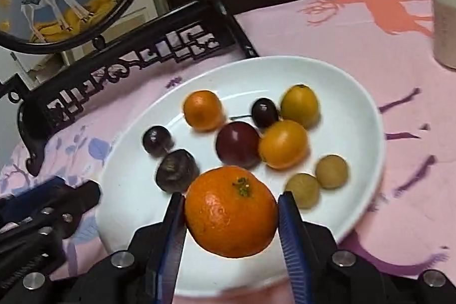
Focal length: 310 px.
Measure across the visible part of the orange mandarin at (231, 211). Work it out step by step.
Actual size ≈ 3.6 cm
Endpoints: (231, 165), (231, 258)
Size in pixels = 258 - 165 = 93 px
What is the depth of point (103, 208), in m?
0.251
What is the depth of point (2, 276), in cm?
9.0
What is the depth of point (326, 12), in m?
0.435
